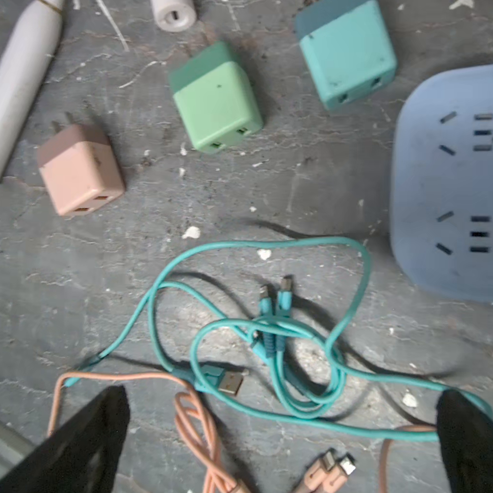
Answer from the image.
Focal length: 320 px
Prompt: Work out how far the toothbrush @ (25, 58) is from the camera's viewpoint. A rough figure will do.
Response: 221 mm.

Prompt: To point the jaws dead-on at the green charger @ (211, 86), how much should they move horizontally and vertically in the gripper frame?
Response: 43 mm to the left, 69 mm up.

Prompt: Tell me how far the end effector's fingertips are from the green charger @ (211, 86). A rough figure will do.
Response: 151 mm.

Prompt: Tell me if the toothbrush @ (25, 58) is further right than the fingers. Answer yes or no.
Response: No.

